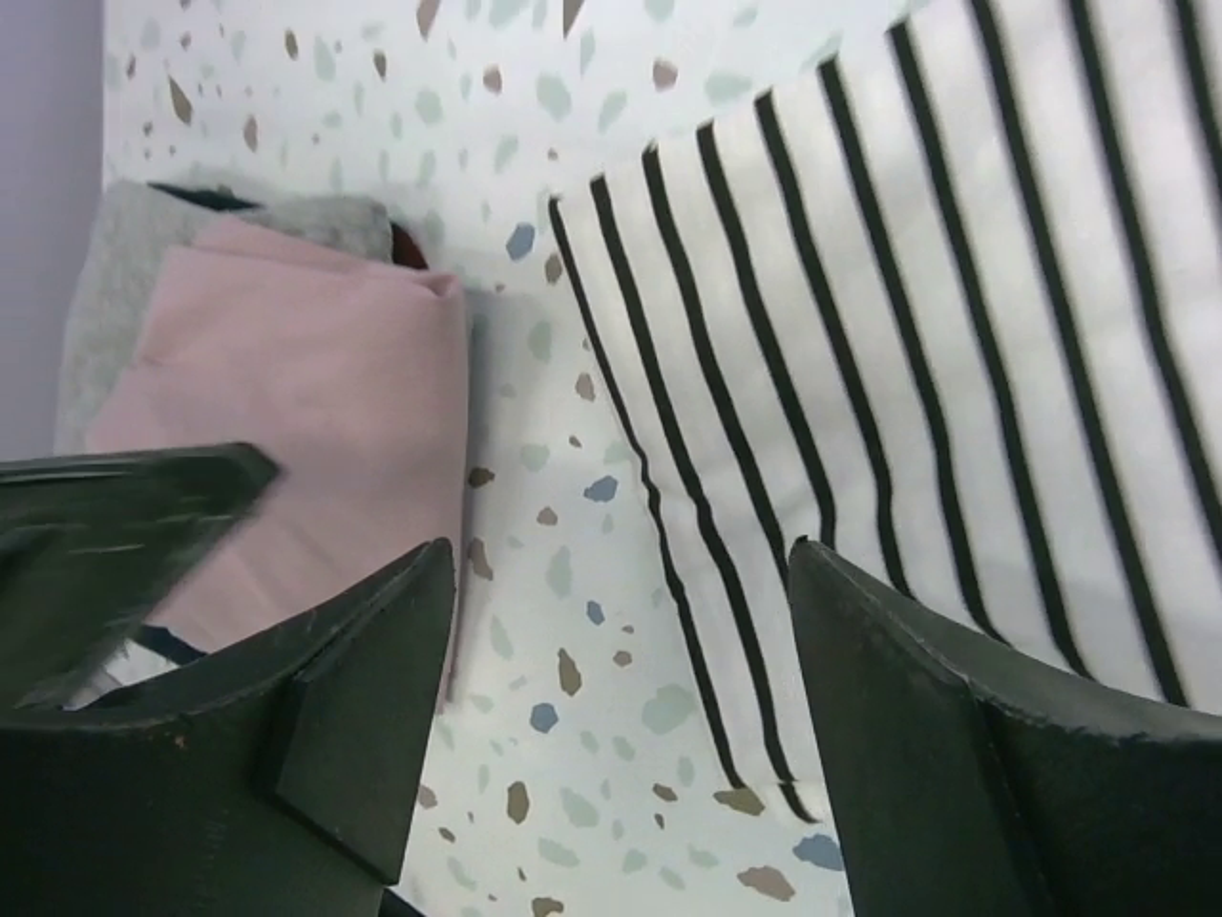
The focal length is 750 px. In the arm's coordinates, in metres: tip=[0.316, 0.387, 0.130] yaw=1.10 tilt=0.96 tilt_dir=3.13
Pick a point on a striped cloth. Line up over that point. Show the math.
Striped cloth: pixel (902, 310)
Going straight down, the gripper lands at: (806, 510)
Error right in the picture ~ 0.031 m
Error up in the picture ~ 0.061 m
Picture right, in the arm's axes = (cos(yaw), sin(yaw)) = (cos(1.10), sin(1.10)) = (0.454, 0.891)
Picture up, in the arm's axes = (-sin(yaw), cos(yaw)) = (-0.891, 0.454)
Move = error right * picture right + error up * picture up = 0.031 * (0.454, 0.891) + 0.061 * (-0.891, 0.454) = (-0.040, 0.055) m
Goal = tip + move = (0.316, 0.387) + (-0.040, 0.055) = (0.276, 0.442) m
Length of the move = sqrt((-0.040)**2 + 0.055**2) = 0.068 m
Lined up before moving (within 0.02 m)? 0.068 >= 0.02, so no
